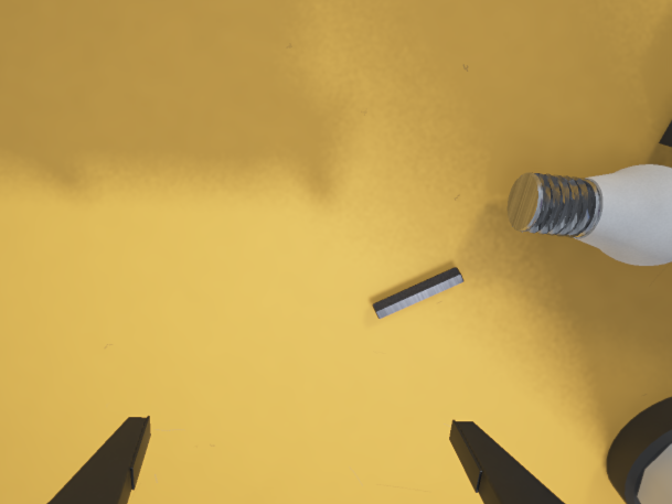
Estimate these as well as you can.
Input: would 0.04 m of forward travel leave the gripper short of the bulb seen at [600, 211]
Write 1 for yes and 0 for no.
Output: 1
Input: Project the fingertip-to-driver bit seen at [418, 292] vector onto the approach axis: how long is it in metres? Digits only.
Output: 0.092
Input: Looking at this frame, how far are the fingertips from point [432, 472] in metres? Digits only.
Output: 0.188
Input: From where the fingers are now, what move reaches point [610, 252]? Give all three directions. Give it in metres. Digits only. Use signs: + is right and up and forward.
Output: 0.136, 0.031, 0.068
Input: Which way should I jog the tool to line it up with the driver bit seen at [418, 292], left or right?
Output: right
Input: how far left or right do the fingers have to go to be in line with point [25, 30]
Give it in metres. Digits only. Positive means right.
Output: -0.108
